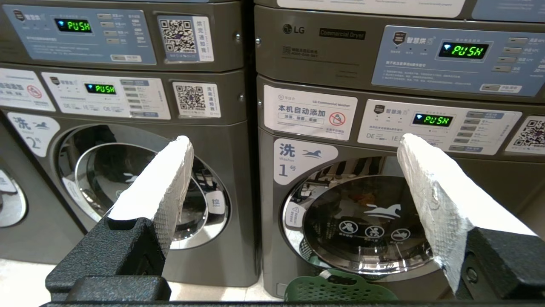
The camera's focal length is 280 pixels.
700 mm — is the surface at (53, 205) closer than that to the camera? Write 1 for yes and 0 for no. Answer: 0
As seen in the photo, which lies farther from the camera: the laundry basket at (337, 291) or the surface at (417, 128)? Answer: Of the laundry basket at (337, 291) and the surface at (417, 128), the one farther from the camera is the laundry basket at (337, 291).
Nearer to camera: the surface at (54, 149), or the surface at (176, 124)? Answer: Looking at the surface at (54, 149) and the surface at (176, 124), what sits nearer the lens is the surface at (176, 124).
